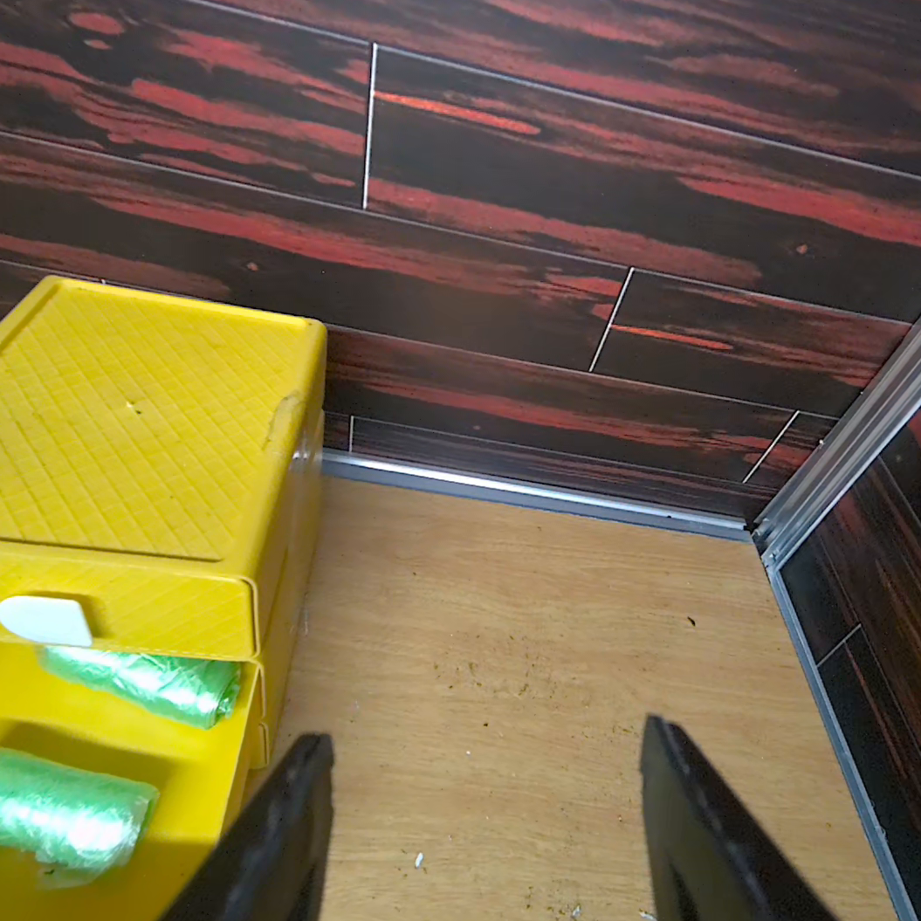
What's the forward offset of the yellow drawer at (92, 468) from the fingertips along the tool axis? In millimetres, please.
193 millimeters.

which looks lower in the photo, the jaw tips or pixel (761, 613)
In the photo, the jaw tips appear lower than pixel (761, 613).

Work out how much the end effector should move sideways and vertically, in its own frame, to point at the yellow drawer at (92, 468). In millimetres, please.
Shift 195 millimeters left and 62 millimeters down.

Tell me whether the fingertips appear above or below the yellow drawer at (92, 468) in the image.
In the image, the fingertips are below the yellow drawer at (92, 468).

